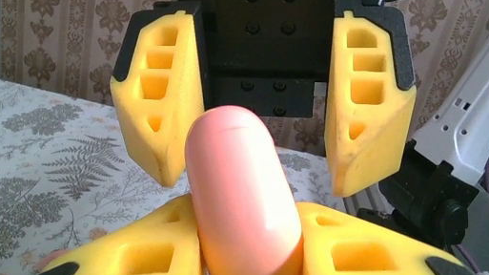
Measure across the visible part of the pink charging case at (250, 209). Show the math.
True span ≈ 2.0 cm
Endpoints: (196, 220), (294, 201)
Span in the image = sqrt((294 - 196)^2 + (220 - 201)^2) = 100 px
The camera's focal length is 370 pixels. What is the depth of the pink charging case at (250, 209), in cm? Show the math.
Distance from the camera = focal length * true span / span in the image = 370 * 2.0 / 100 = 7.4 cm
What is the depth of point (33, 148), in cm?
51.6
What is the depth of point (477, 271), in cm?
45.4
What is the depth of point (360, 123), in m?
0.111
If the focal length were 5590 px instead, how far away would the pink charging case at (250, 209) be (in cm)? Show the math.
Distance from the camera = focal length * true span / span in the image = 5590 * 2.0 / 100 = 111.8 cm
